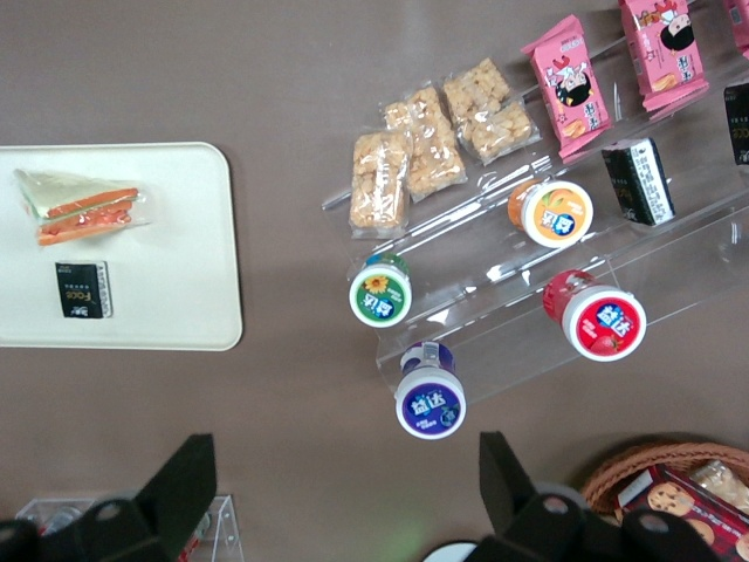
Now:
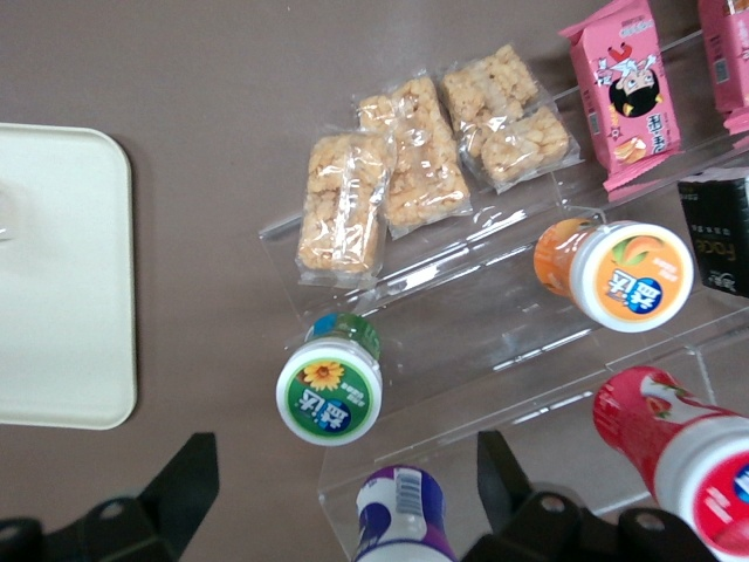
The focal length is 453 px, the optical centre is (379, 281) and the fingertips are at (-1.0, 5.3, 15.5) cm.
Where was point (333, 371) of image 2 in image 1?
[382, 281]
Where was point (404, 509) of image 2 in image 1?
[428, 354]
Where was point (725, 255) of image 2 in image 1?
[628, 197]
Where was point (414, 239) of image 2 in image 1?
[429, 201]
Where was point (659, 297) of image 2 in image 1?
[573, 225]
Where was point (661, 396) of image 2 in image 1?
[574, 282]
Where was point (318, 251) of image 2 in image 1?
[364, 214]
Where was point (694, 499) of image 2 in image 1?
[576, 327]
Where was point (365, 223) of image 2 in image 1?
[394, 193]
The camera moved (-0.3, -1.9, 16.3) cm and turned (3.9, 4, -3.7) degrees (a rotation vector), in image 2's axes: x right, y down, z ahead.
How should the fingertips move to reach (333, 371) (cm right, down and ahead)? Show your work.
In image 1: (382, 281)
Lens distortion: small
Without the rotation = (382, 281) rotated by (-3.9, -4, 3.7) degrees = (349, 311)
Disparity in y = 311 − 371 = -60 px
Pixels from centre = 311 − 281 = 30 px
Depth = (focal length × move down − pixels from centre × move ahead) ÷ disparity = (453 × (-1.9) − 30 × 16.3) ÷ (-60) = (-860.7 − 489) ÷ (-60) = -1349.7 ÷ (-60) = 22.5 cm
Right of the camera = (x − centre x) × depth ÷ focal length = (333 − 379) × 22.5 ÷ 453 = -2.3 cm
Down from the camera = (y − centre y) × depth ÷ focal length = (371 − 281) × 22.5 ÷ 453 = 4.5 cm
Offset = (right, down, depth) − fingertips = (-2.3, 4.5, 22.5) − (-1.0, 5.3, 15.5) = (-1.3, -0.8, 7.0) cm
Would the fingertips close on that exact spot? no
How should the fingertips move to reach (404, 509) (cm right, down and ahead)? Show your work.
In image 1: (428, 354)
Lens distortion: small
Without the rotation = (428, 354) rotated by (-3.9, -4, 3.7) degrees = (391, 388)
Disparity in y = 388 − 509 = -121 px
Pixels from centre = 388 − 281 = 107 px
Depth = (focal length × move down − pixels from centre × move ahead) ÷ disparity = (453 × (-1.9) − 107 × 16.3) ÷ (-121) = (-860.7 − 1744.1) ÷ (-121) = -2604.8 ÷ (-121) = 21.5 cm
Right of the camera = (x − centre x) × depth ÷ focal length = (404 − 379) × 21.5 ÷ 453 = 1.2 cm
Down from the camera = (y − centre y) × depth ÷ focal length = (509 − 281) × 21.5 ÷ 453 = 10.8 cm
Offset = (right, down, depth) − fingertips = (1.2, 10.8, 21.5) − (-1.0, 5.3, 15.5) = (2.2, 5.5, 6.0) cm
Would the fingertips close on that exact spot? no
